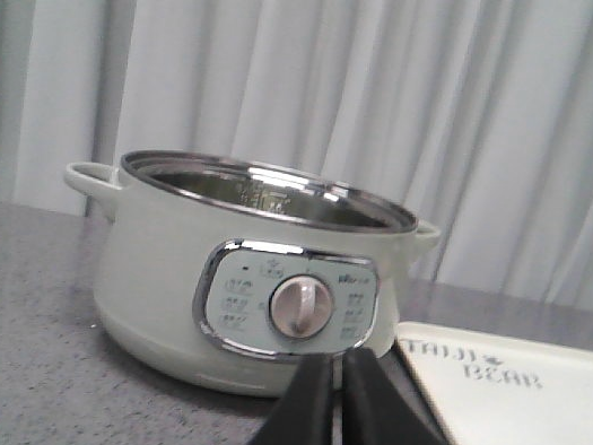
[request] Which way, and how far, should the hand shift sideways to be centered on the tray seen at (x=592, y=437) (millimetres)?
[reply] right 214 mm
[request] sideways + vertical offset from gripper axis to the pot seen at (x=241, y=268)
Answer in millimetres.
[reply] left 53 mm / down 67 mm
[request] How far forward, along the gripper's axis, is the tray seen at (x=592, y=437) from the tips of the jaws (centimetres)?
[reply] 25.9 cm
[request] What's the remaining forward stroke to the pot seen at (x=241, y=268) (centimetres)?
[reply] 21.3 cm
